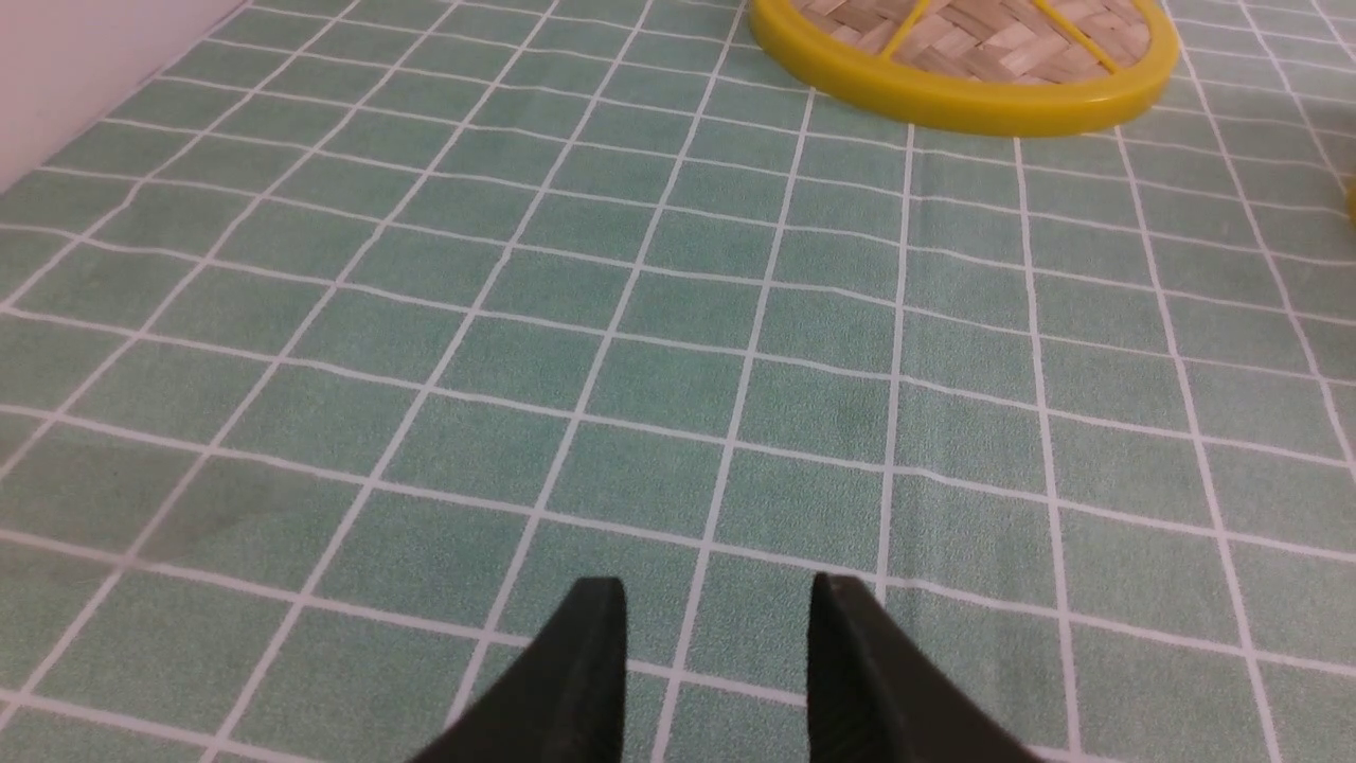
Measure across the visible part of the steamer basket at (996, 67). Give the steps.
Physical size ≈ 19.4 cm
Opposite edges: (787, 67), (1172, 67)
Apparent size = 1172 - 787 = 385 px
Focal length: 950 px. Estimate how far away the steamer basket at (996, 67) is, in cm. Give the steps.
Depth = focal length · physical size / apparent size = 950 · 19.4 / 385 = 47.9 cm
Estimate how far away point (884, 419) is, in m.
0.311
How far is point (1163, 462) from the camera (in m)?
0.307
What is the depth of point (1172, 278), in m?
0.384
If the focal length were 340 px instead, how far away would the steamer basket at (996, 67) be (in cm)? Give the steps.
Depth = focal length · physical size / apparent size = 340 · 19.4 / 385 = 17.1 cm
